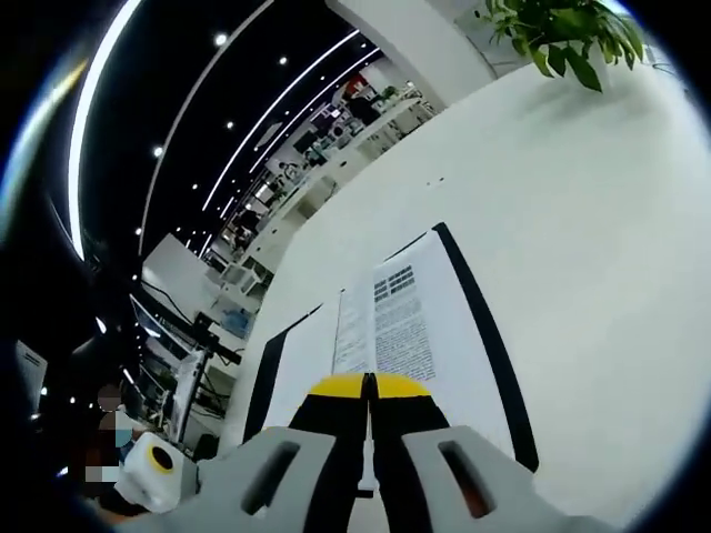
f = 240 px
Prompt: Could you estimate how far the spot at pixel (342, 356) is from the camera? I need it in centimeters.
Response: 28.9 centimeters from the camera.

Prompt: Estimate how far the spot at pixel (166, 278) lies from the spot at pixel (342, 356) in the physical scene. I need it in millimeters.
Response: It comes to 5032 millimeters.

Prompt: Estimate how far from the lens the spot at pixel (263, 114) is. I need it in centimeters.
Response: Estimated at 383.4 centimeters.

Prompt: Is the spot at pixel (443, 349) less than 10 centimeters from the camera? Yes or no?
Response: no

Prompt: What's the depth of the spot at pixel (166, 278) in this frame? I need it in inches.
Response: I'd say 135.1 inches.

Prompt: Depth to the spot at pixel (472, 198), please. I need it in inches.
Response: The spot at pixel (472, 198) sits about 12.2 inches away.

